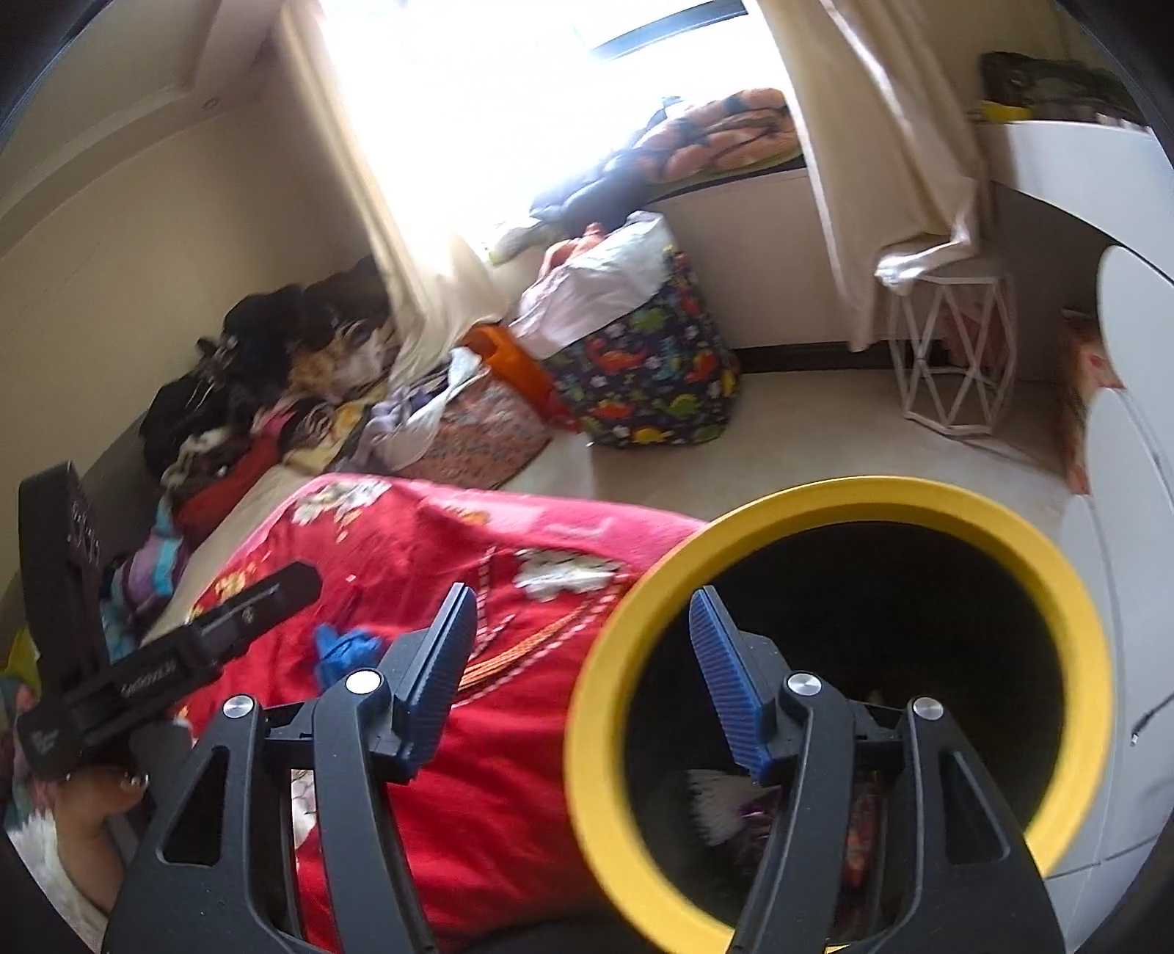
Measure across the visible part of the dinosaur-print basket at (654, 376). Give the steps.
Real span ≈ 49.9 cm
Opposite edges: (588, 435), (714, 324)
Span in the image = √((714 − 588)² + (435 − 324)²) = 168 px
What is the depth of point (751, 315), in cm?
127.3
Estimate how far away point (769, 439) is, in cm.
114.1
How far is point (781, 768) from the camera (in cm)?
6.3
